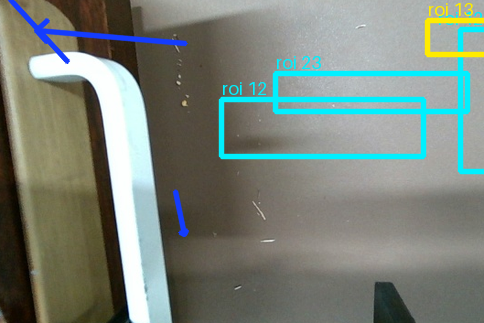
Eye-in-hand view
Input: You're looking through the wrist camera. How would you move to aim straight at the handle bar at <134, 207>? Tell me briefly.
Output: 4.0 cm left and 5.0 cm up to line up with the handle bar at <134, 207>.
